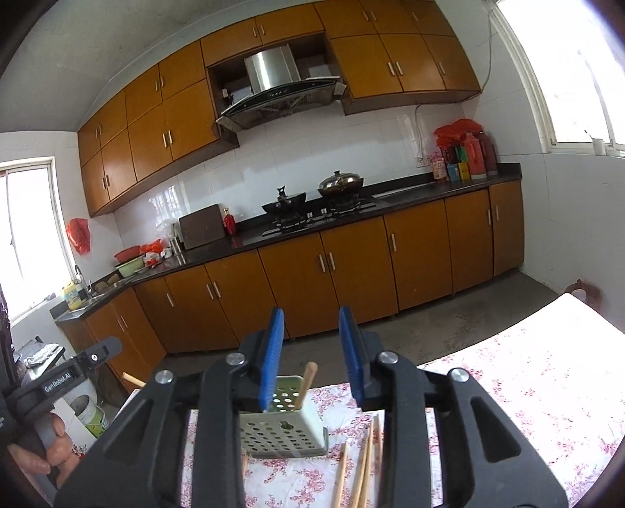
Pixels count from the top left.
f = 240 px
Q1. Depth estimate for the spot at pixel x=322, y=194, please. Give it in metres.
A1. 1.50 m

Q2. Depth estimate for the spot at pixel x=147, y=80, please. Give it in metres.
A2. 1.18 m

Q3. Depth estimate for the spot at pixel x=491, y=288, please. Give it in metres.
A3. 1.37 m

Q4. Depth estimate for the spot at pixel x=253, y=117, please. Give it in metres.
A4. 1.44 m

Q5. Depth estimate for the spot at pixel x=203, y=224, please. Give it in metres.
A5. 1.82 m

Q6. Depth estimate for the spot at pixel x=413, y=185, please. Give it in metres.
A6. 1.73 m

